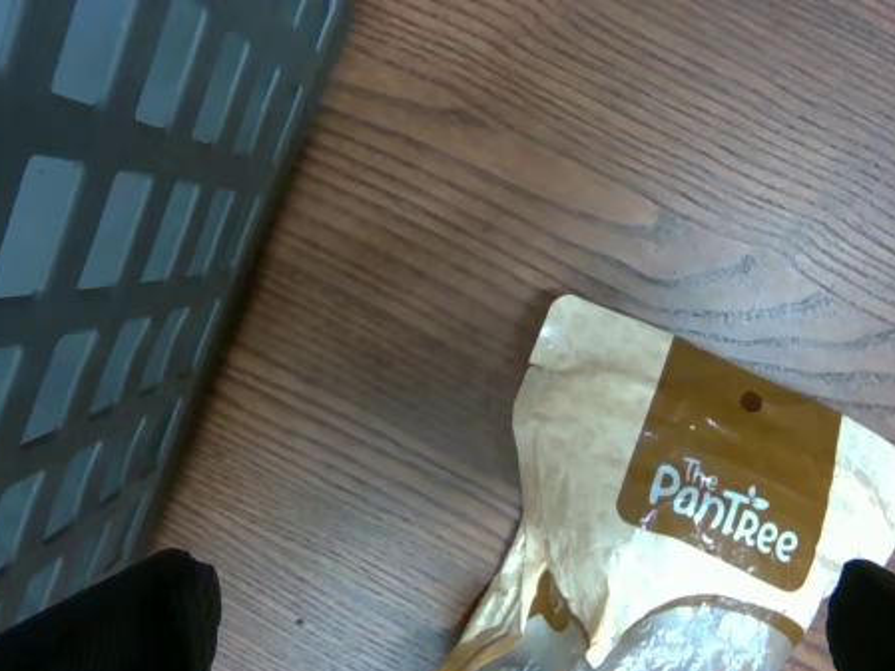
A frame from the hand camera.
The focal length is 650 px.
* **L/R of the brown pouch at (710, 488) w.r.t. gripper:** right
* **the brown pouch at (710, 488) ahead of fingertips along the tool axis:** 4 inches
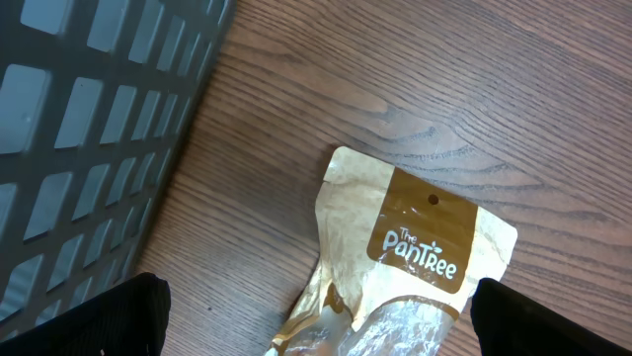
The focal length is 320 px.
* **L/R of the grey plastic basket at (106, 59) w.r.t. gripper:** left
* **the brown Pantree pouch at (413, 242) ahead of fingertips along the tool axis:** 4 inches
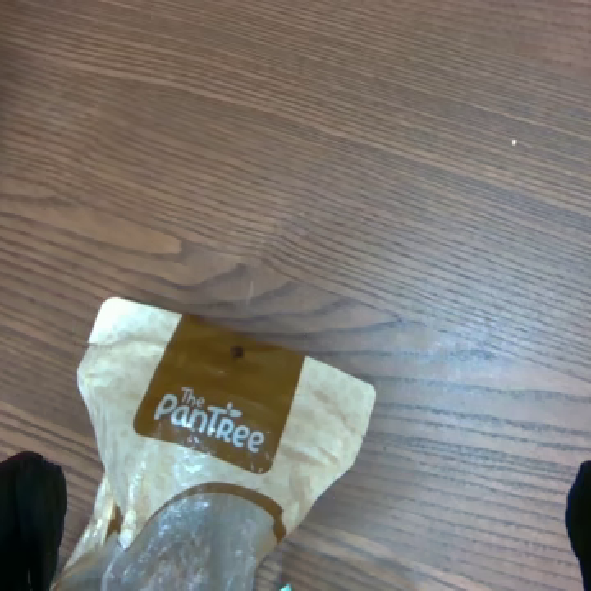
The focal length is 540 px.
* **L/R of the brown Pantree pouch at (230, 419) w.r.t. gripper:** left
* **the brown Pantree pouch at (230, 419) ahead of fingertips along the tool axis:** 5 inches
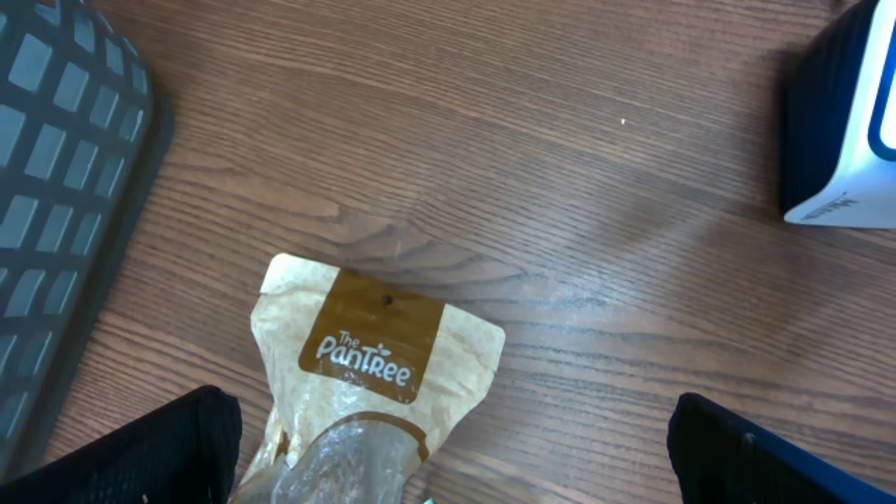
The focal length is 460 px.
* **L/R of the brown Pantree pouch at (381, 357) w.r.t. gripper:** left
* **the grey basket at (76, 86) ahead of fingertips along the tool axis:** 7 inches
